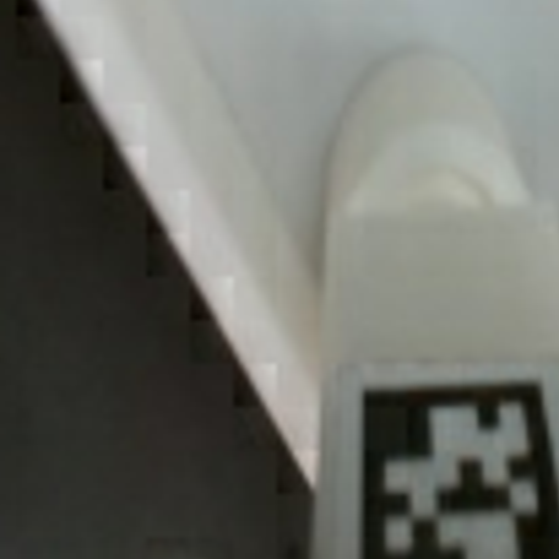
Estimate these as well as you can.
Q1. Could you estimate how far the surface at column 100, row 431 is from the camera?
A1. In camera coordinates, the surface at column 100, row 431 has a depth of 6.5 inches.

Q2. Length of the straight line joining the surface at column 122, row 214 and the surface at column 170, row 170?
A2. From the surface at column 122, row 214 to the surface at column 170, row 170 it is 0.9 inches.

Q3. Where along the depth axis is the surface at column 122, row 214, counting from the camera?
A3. Measured from the camera, the surface at column 122, row 214 is 6.2 inches away.

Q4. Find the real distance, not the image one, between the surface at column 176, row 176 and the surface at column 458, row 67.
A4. Measured in 3D, the distance from the surface at column 176, row 176 to the surface at column 458, row 67 is 1.9 inches.

